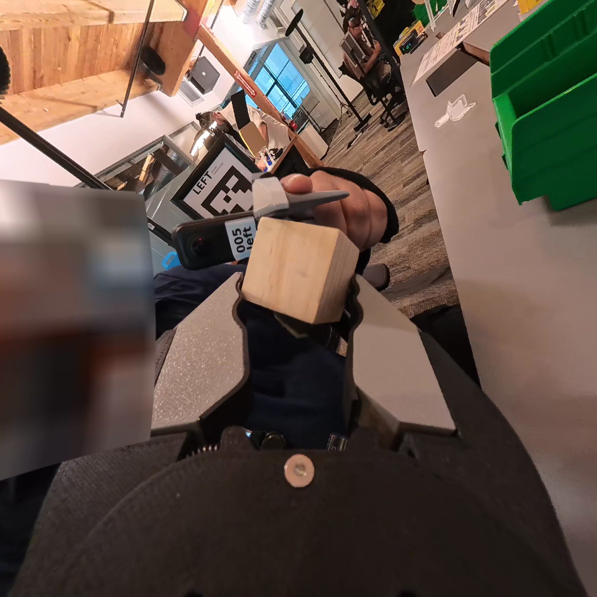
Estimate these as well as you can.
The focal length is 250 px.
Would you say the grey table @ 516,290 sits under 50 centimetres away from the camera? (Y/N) Y
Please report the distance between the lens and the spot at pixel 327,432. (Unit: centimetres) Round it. 32 centimetres or so.
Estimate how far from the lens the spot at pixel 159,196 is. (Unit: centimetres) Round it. Roughly 441 centimetres.
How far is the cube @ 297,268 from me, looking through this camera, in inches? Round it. Its depth is about 4 inches.
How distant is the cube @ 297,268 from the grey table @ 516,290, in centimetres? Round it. Close to 21 centimetres.
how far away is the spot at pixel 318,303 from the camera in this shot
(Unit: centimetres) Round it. The depth is 11 centimetres.
